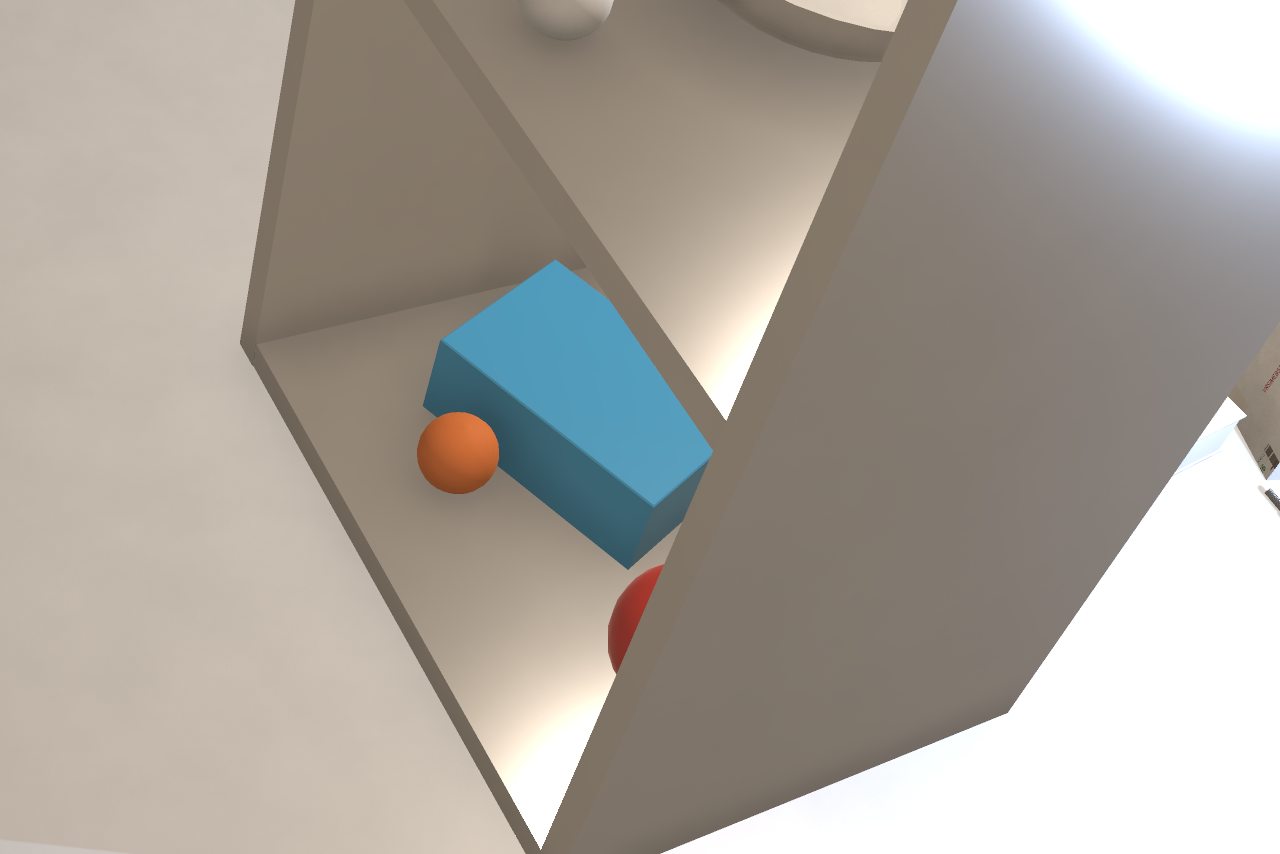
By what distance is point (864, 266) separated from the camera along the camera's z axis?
0.673 m

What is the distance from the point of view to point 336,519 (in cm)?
108.4

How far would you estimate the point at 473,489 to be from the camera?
107.8 cm

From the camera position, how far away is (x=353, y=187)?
1.068m

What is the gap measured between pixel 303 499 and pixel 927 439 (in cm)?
40.8

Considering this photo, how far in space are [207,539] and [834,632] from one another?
343 mm

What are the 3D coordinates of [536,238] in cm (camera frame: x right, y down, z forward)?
(-5.9, -10.7, 118.2)

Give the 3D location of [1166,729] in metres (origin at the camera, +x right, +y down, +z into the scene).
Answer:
(0.287, 0.165, 1.133)

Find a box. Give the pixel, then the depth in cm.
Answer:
(575, 411), 107.8 cm

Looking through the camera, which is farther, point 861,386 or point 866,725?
point 866,725

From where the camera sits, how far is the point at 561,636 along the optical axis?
1050 millimetres

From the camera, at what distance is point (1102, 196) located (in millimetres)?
720

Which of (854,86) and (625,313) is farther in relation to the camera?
(854,86)

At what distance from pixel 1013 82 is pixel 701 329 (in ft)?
0.582

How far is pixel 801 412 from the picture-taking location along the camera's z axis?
2.389 ft

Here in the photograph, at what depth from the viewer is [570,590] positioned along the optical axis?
1071mm

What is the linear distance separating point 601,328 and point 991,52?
0.525 meters

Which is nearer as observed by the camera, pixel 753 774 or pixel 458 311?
pixel 753 774
